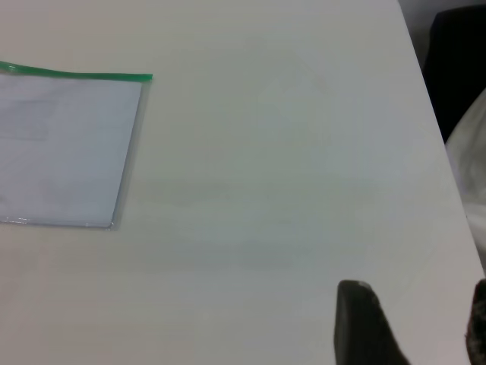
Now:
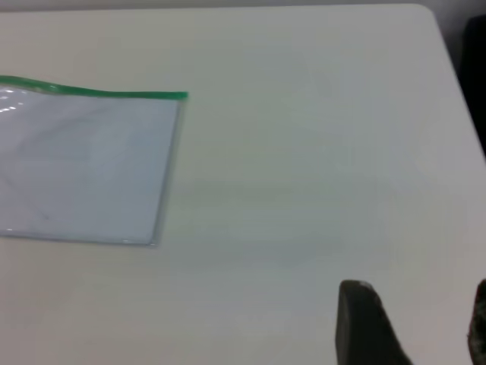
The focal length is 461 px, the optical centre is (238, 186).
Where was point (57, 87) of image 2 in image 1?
[16, 68]
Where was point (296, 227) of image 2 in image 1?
[260, 213]
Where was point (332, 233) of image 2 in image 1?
[296, 218]
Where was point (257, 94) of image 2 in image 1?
[224, 80]
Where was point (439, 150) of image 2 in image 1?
[402, 139]
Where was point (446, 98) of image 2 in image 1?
[410, 89]
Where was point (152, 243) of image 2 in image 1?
[111, 227]
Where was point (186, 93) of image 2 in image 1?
[151, 76]
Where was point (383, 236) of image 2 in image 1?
[345, 222]
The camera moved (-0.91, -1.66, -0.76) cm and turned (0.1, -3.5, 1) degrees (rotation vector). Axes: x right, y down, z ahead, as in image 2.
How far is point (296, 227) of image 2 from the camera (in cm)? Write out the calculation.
Match in image 1: (260, 213)
Lens distortion: small
Without the rotation = (260, 213) rotated by (-0.1, 3.5, -1) degrees = (289, 213)
Shift in y = 213 - 227 = -14 px
Pixels from centre = 213 - 186 = 27 px
Depth = (focal length · move down - pixels from centre · move ahead) / shift = (461 · (-1.66) - 27 · (-0.76)) / (-14) = (-765.26 - (-20.52)) / (-14) = -744.74 / (-14) = 53.2 cm
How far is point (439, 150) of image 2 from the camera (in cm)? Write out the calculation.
Match in image 1: (402, 139)
Lens distortion: small
Without the rotation = (402, 139) rotated by (-0.1, 3.5, -1) degrees = (434, 136)
Shift in y = 136 - 150 = -14 px
Pixels from centre = 136 - 186 = -50 px
Depth = (focal length · move down - pixels from centre · move ahead) / shift = (461 · (-1.66) - (-50) · (-0.76)) / (-14) = (-765.26 - 38) / (-14) = -803.26 / (-14) = 57.4 cm
